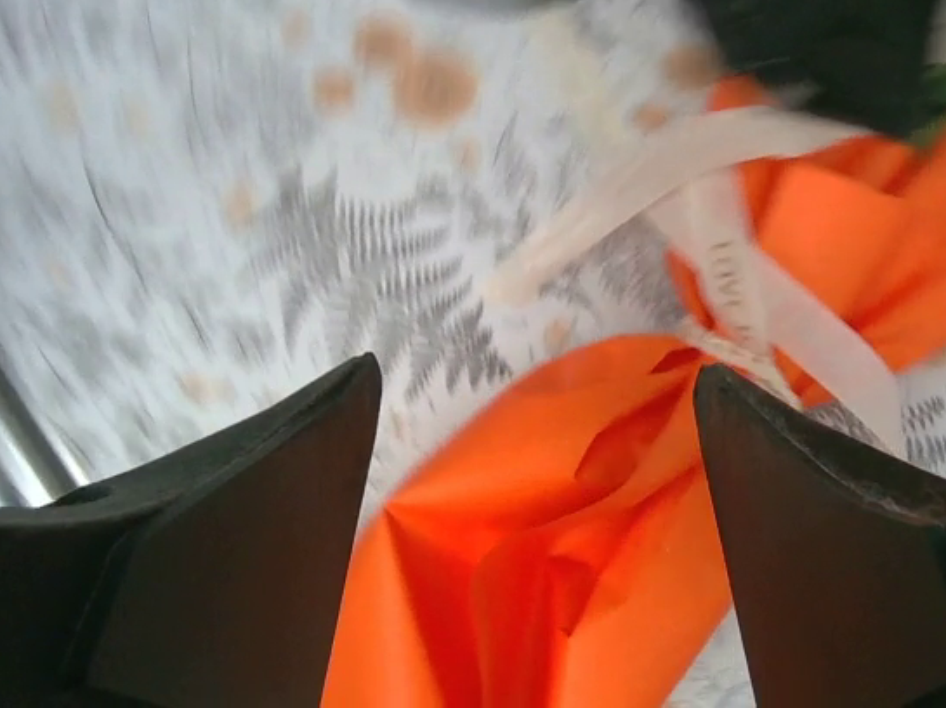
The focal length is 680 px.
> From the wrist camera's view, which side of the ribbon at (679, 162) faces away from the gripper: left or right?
right
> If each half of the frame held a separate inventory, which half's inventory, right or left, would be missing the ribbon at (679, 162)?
left
